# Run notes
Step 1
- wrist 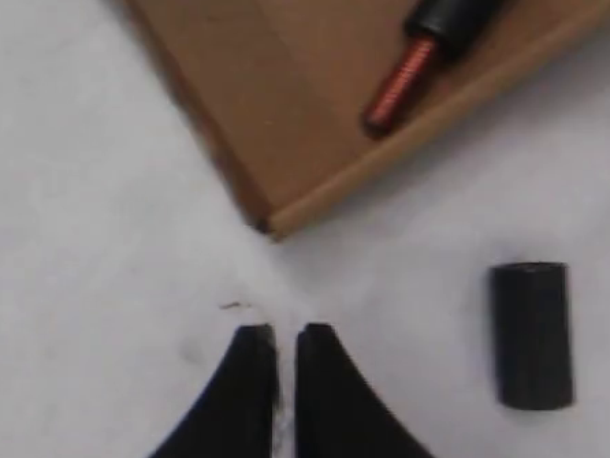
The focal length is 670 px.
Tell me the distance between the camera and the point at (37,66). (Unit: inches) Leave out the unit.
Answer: 7.1
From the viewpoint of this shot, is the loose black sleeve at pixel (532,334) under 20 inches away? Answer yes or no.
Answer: Yes.
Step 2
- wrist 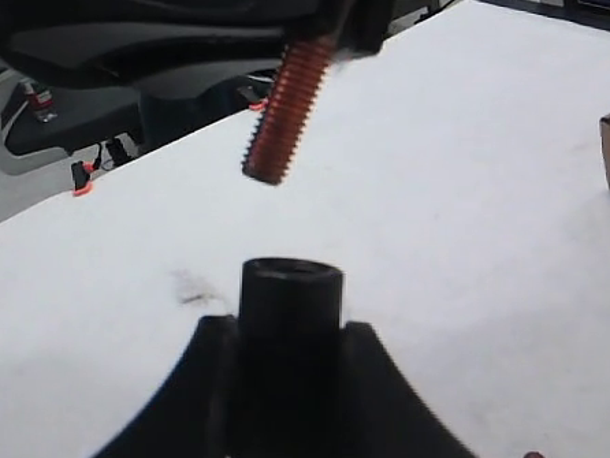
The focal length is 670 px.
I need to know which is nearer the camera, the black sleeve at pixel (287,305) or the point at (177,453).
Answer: point at (177,453)
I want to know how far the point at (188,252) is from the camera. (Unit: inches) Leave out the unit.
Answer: 19.8
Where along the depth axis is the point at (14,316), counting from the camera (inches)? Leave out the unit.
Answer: 20.1
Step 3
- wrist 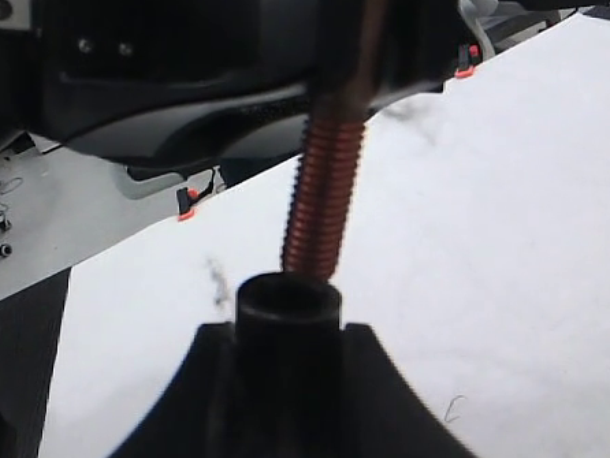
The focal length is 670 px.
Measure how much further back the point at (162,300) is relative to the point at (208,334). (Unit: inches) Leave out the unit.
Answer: 17.8
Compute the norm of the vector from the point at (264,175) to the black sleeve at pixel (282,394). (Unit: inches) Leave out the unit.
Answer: 23.9
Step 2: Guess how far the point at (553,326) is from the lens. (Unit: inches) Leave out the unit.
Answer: 13.3
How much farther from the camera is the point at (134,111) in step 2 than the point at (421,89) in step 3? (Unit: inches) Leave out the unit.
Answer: 63.8
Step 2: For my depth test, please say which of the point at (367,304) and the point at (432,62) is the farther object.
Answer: point at (432,62)
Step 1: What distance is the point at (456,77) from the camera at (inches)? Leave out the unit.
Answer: 6.8
